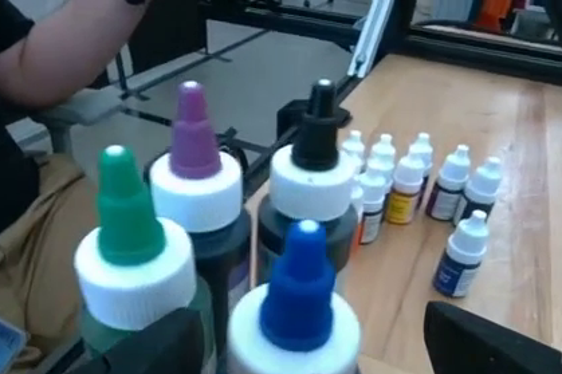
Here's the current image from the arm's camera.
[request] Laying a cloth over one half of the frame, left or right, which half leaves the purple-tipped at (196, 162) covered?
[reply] Left.
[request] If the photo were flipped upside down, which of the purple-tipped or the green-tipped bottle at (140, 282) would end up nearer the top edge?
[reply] The green-tipped bottle.
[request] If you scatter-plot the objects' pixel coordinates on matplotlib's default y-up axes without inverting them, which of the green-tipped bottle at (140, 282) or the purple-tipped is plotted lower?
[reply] The purple-tipped.
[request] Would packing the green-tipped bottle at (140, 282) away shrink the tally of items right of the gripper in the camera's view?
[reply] No.
